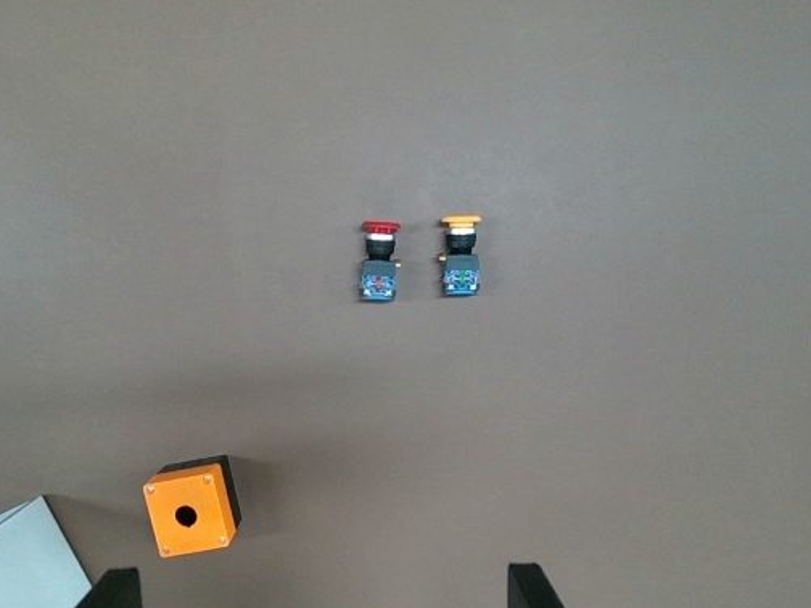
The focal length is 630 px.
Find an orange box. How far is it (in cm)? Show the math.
Pixel: (192, 499)
Edges: (150, 515), (235, 498)
Size in the image = √((235 − 150)² + (515 − 498)²) = 87 px
Physical size ≈ 8.4 cm
Distance = focal length × physical size / size in the image = 630 × 8.4 / 87 = 60.8 cm
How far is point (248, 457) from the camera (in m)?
0.669
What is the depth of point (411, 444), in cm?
66.3
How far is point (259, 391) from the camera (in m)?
0.659
